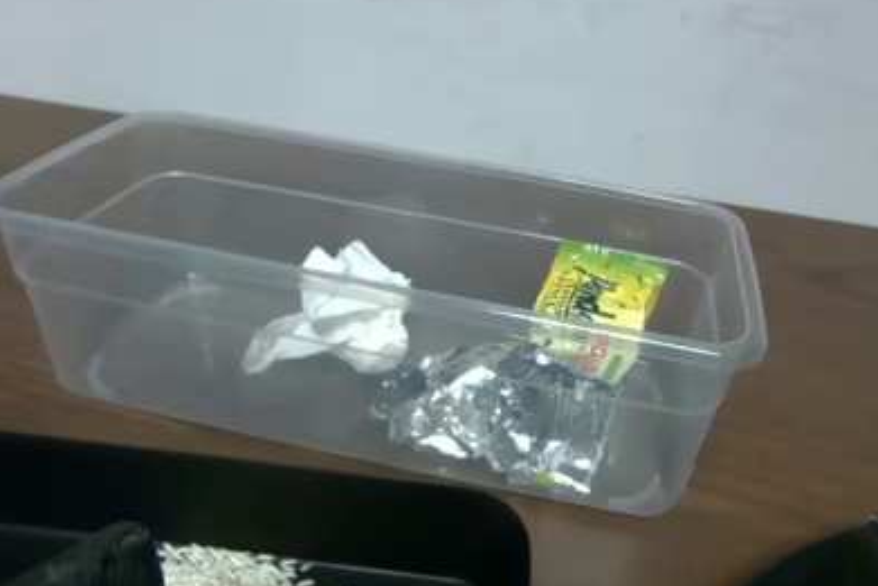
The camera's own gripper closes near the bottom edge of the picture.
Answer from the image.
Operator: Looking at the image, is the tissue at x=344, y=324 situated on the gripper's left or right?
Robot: Left.
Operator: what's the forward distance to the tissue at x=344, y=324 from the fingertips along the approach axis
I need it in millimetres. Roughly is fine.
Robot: Approx. 180 millimetres.
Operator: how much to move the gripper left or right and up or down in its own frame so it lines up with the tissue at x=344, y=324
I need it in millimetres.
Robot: Left 62 millimetres, down 61 millimetres.
